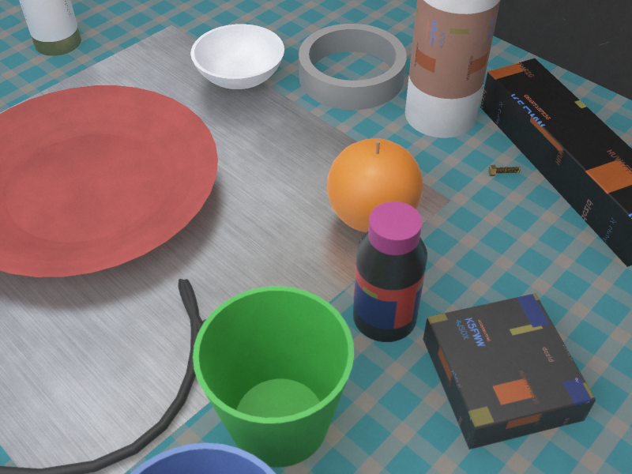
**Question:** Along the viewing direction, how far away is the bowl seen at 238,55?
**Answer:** 68 centimetres.

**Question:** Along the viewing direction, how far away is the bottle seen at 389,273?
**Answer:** 43 centimetres.

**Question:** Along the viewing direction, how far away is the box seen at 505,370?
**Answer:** 44 centimetres.

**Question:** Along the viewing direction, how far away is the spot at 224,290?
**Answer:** 51 centimetres.

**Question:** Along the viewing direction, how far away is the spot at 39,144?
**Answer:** 60 centimetres.

